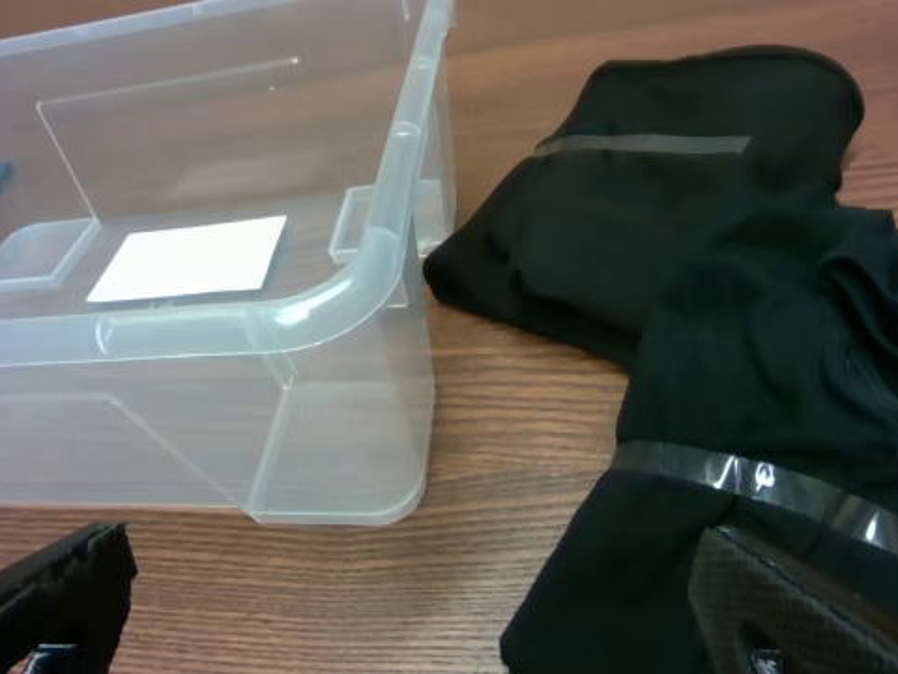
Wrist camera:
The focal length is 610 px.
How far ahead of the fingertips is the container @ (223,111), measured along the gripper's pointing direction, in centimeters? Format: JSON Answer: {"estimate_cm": 34.7}
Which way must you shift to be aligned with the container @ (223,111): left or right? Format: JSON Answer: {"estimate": "left"}
